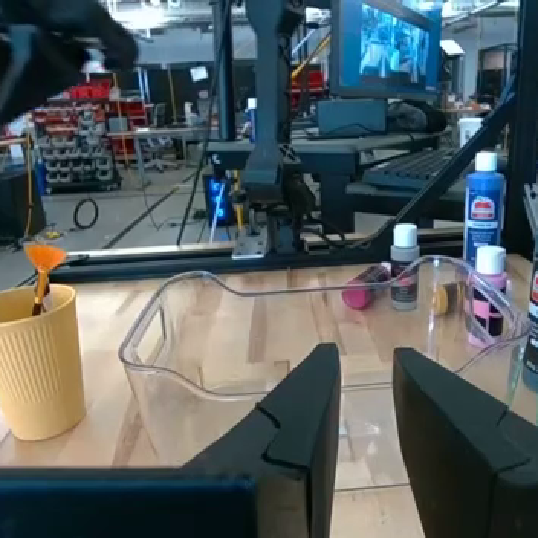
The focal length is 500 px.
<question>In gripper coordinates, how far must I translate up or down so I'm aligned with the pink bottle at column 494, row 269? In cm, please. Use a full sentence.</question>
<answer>The up/down move of the end effector in its own frame that lines it up with the pink bottle at column 494, row 269 is 10.5 cm down.</answer>
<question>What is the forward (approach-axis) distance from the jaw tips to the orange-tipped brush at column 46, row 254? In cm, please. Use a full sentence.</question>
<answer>The fingertips would draw level with the orange-tipped brush at column 46, row 254 after a forward move of 26.2 cm.</answer>
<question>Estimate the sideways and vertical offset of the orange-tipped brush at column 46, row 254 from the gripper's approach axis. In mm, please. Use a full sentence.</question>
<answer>The in-plane displacement from the gripper axis to the orange-tipped brush at column 46, row 254 amounts to 220 mm to the left and 55 mm down.</answer>
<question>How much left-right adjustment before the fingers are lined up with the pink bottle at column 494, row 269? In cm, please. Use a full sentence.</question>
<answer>The side-to-side move that centers the gripper on the pink bottle at column 494, row 269 is 16.4 cm to the right.</answer>
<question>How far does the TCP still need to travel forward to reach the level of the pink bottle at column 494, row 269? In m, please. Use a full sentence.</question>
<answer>The pink bottle at column 494, row 269 lies ahead of the gripper tips, along the gripper axis, by 0.376 m.</answer>
